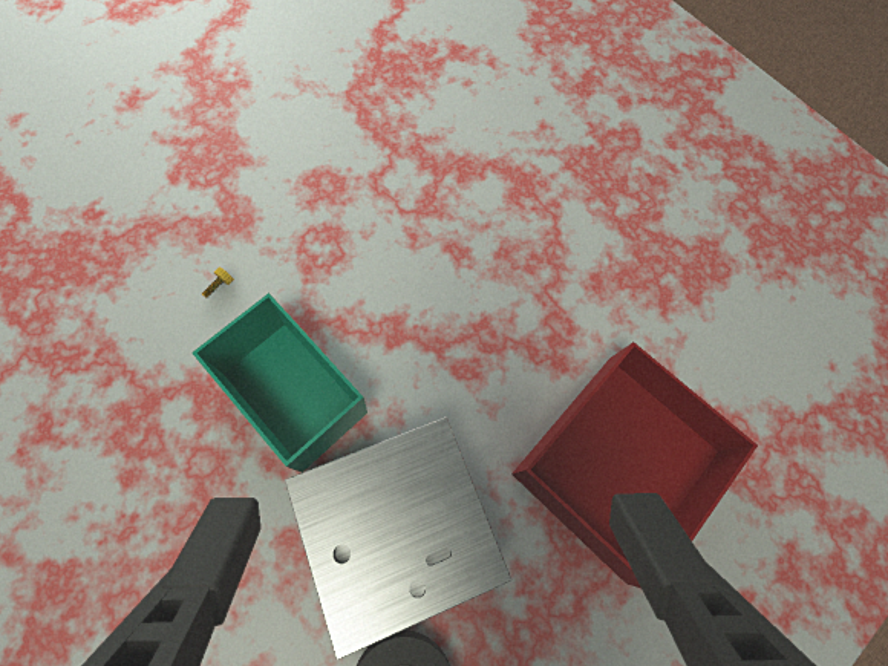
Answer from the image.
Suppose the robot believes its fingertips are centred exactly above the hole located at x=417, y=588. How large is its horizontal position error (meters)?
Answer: 0.04
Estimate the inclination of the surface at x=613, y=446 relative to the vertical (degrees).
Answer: 90
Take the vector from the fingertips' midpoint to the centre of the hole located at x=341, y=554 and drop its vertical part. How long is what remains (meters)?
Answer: 0.04
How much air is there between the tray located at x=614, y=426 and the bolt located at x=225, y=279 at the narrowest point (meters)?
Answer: 0.24
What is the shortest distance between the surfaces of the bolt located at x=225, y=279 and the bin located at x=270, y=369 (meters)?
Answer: 0.05
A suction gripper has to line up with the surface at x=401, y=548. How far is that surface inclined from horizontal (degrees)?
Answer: 0
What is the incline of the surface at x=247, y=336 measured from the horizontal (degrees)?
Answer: 90
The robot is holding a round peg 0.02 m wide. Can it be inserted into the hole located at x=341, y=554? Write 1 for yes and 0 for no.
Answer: 0
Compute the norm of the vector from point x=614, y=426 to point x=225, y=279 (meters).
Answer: 0.30
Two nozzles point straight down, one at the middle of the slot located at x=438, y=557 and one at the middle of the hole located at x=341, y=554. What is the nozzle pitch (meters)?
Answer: 0.05
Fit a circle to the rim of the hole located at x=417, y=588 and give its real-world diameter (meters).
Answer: 0.01
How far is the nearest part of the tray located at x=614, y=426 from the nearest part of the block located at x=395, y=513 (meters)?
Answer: 0.03
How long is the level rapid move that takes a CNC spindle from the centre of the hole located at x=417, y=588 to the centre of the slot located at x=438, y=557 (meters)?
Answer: 0.02
